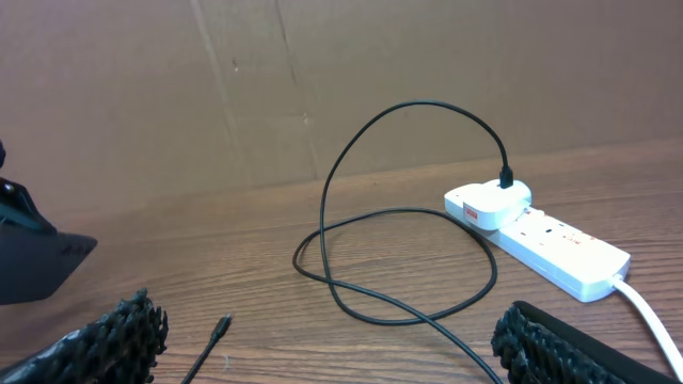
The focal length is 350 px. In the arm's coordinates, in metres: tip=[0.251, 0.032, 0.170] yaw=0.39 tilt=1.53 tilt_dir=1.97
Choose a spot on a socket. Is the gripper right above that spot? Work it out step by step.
Socket: at (555, 248)
Spot straight below the gripper: below the picture
Gap right in the picture: about 0.179 m
Gap up in the picture: about 0.202 m
Picture right, in the arm's axes = (cos(yaw), sin(yaw)) = (cos(0.39), sin(0.39)) = (0.925, 0.380)
Picture up, in the arm's axes = (-sin(yaw), cos(yaw)) = (-0.380, 0.925)
Move = gap right * picture right + gap up * picture up = 0.179 * (0.925, 0.380) + 0.202 * (-0.380, 0.925) = (0.089, 0.255) m
Target = tip + move = (0.251, 0.032) + (0.089, 0.255) = (0.340, 0.287) m
Length of the move = sqrt(0.089^2 + 0.255^2) = 0.270 m
Lined up (within 0.02 m)? 0.270 >= 0.02, so no
